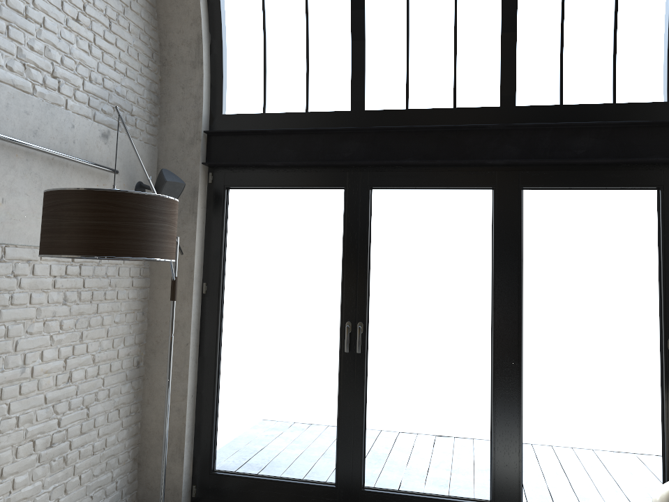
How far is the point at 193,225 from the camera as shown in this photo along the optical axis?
4.39 meters

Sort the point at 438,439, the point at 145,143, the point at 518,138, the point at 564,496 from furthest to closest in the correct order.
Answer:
the point at 438,439
the point at 564,496
the point at 145,143
the point at 518,138

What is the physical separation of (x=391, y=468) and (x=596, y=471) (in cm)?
181

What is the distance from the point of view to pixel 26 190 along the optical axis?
3.16 metres

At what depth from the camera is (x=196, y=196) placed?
439 centimetres

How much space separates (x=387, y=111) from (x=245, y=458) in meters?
3.28

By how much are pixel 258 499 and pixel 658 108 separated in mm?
3678

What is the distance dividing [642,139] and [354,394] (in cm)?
247

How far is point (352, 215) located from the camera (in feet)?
14.0

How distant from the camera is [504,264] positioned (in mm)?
4050

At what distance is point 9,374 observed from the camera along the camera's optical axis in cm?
311

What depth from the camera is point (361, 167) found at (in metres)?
4.29

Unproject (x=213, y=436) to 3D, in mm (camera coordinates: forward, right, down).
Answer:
(4423, -855, 1297)

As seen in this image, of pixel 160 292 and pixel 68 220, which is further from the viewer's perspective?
pixel 160 292

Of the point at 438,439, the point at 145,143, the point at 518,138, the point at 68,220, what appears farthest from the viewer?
the point at 438,439

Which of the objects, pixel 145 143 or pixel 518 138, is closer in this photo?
pixel 518 138

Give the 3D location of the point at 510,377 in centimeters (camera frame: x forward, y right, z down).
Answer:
(401, 112, 80)

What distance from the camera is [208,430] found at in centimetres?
443

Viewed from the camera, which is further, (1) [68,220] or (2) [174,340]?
(2) [174,340]

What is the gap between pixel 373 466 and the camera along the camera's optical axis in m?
5.45

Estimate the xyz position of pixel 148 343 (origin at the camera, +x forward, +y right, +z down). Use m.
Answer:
(4.42, -1.32, 0.65)

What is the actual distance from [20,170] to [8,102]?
1.12ft

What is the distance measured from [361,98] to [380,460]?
3243mm
